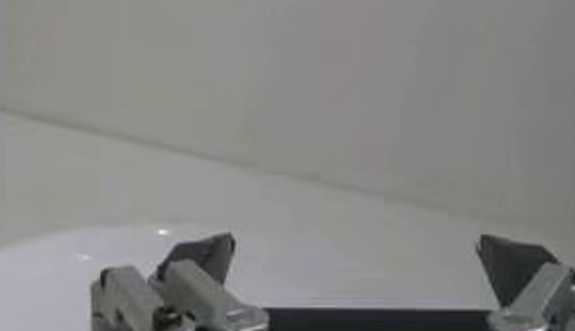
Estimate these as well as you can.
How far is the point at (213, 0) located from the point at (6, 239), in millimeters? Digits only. 252
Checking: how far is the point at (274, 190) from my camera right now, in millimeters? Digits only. 562
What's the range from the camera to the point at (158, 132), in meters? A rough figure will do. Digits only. 0.60
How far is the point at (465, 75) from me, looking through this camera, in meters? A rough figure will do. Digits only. 0.54
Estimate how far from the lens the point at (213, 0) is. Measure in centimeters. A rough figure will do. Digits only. 55
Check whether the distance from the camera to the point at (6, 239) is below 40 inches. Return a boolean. True
